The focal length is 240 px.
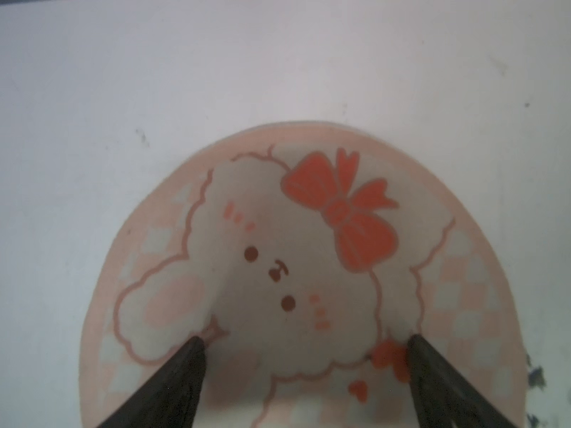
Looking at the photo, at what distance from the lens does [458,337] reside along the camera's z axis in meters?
0.09

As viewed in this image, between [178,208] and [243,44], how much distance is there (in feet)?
0.26

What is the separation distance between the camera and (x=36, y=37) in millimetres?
126

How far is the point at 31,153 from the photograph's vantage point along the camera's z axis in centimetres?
11.8

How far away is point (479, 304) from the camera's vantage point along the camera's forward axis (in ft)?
0.29

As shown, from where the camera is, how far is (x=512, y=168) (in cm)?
9.7

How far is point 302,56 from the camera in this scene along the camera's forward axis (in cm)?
11.3

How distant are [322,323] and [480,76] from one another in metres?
0.13

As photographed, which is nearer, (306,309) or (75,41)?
(306,309)

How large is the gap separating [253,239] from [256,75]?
0.235 ft

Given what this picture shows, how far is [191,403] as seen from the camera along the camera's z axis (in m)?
0.09

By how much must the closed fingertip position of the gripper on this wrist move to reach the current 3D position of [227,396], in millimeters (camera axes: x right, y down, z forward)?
(-29, 16, 1)

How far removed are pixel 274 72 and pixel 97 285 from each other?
0.11m

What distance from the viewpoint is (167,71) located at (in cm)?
11.8

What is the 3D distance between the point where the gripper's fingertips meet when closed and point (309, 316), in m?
0.01

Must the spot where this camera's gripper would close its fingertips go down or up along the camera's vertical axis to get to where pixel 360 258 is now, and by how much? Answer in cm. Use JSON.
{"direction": "up", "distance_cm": 3.2}

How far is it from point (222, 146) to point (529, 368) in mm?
150

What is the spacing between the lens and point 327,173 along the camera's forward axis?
0.334ft

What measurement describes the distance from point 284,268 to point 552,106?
0.14m

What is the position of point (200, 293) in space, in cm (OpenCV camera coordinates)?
(-3.4, 3.0, 10.1)

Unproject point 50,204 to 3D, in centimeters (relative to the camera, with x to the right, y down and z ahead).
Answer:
(-10.1, -0.4, 11.4)

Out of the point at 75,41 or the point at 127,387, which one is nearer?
the point at 127,387

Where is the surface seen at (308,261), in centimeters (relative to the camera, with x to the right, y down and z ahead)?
(1.0, 1.8, 9.8)

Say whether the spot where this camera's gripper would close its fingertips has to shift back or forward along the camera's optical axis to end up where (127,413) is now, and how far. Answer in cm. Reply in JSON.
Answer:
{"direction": "back", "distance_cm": 3.0}
